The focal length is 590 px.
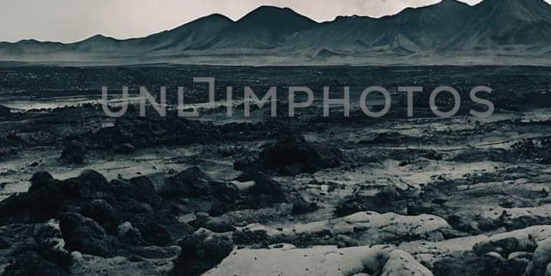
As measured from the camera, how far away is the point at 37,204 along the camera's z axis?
1279 centimetres

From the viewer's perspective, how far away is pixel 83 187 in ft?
43.0

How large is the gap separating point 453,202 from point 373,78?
5781 centimetres

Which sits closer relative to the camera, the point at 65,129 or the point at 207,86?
the point at 65,129

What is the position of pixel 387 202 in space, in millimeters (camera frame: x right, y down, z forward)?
(2638, 1491, 13833)

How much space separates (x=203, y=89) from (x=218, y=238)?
46.9 m

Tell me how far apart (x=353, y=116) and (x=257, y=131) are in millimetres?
7079

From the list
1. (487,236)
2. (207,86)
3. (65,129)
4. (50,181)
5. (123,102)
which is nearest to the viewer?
(487,236)

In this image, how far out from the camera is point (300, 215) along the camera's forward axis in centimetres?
1309

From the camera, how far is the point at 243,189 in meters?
15.4

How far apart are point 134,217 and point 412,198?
6.44m

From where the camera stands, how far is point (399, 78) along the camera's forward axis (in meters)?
69.4

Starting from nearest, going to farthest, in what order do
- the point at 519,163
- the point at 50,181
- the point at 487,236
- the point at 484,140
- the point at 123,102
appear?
the point at 487,236 < the point at 50,181 < the point at 519,163 < the point at 484,140 < the point at 123,102

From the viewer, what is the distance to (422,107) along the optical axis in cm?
3545

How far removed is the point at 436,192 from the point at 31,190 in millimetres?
9501

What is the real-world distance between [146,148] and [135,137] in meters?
1.08

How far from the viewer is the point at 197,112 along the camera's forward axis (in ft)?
116

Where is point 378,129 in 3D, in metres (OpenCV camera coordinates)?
(4.67, -0.40, 26.29)

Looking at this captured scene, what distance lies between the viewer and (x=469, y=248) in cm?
976

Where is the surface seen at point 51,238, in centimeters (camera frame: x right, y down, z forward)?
(-375, 166, 1011)

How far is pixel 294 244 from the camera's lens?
10.6 metres

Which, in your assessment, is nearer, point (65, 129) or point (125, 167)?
point (125, 167)

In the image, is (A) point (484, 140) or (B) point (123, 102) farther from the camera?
(B) point (123, 102)
